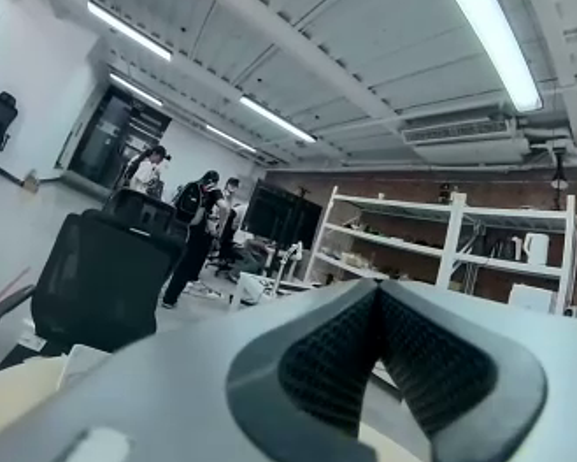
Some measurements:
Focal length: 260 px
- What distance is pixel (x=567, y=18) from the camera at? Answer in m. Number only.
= 0.63
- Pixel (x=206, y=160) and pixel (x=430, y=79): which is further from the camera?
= pixel (x=206, y=160)
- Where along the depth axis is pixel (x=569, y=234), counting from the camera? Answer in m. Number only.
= 1.23
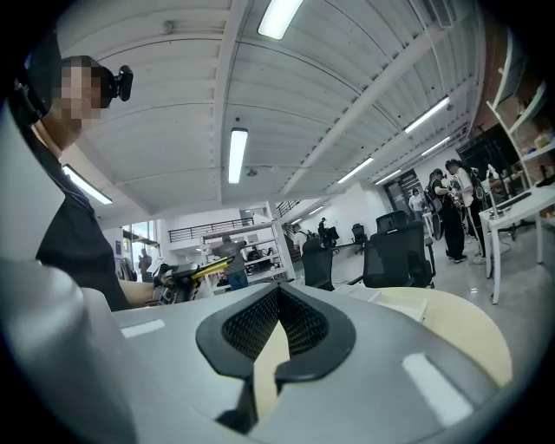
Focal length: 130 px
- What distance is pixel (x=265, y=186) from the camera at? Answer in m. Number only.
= 3.64
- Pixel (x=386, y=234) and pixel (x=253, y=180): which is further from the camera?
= pixel (x=253, y=180)
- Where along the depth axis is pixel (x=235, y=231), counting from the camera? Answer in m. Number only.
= 3.14
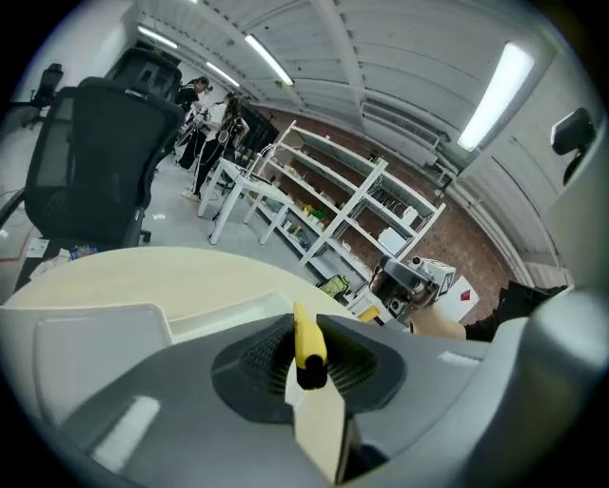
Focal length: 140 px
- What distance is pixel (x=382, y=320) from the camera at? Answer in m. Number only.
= 2.25
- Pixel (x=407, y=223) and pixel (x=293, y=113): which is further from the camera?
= pixel (x=293, y=113)
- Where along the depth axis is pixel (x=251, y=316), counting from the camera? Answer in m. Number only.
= 0.26
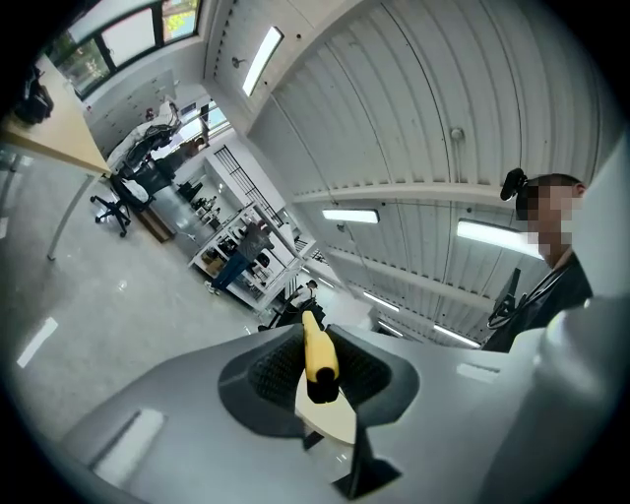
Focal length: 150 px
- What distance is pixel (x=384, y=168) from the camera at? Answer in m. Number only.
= 1.65
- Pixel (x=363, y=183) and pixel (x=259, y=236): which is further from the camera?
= pixel (x=259, y=236)
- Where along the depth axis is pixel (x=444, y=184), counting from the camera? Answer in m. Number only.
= 1.19
